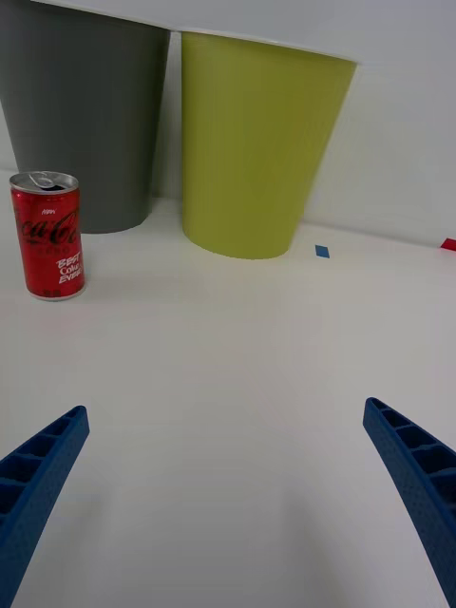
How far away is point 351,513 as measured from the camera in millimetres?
221

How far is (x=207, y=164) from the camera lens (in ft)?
1.39

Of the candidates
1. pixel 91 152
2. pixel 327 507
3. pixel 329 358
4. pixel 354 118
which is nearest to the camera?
pixel 327 507

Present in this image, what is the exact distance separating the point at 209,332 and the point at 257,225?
171mm

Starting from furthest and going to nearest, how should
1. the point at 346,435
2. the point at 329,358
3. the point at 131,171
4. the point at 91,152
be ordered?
the point at 131,171, the point at 91,152, the point at 329,358, the point at 346,435

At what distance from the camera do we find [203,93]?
0.38 metres

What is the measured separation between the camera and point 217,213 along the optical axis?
44.9cm

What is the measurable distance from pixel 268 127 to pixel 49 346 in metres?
0.30

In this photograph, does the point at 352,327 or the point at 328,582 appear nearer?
the point at 328,582

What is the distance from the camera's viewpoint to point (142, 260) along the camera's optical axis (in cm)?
43.6

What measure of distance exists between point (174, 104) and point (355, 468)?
508mm

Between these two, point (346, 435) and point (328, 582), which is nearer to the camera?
point (328, 582)

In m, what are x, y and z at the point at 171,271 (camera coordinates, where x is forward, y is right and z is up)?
(0.425, -0.063, 0.038)

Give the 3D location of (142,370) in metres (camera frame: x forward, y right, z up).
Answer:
(0.291, -0.065, -0.051)

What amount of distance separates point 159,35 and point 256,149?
0.511ft

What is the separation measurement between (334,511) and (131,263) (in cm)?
31.8

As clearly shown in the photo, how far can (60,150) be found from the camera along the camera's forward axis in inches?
16.03

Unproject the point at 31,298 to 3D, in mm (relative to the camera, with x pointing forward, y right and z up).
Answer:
(344, -181, 6)

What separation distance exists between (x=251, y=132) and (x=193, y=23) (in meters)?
0.22

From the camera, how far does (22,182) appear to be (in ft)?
0.98

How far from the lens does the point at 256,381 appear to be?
0.30 meters

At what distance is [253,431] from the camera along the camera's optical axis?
0.850 ft

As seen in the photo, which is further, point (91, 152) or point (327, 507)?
point (91, 152)
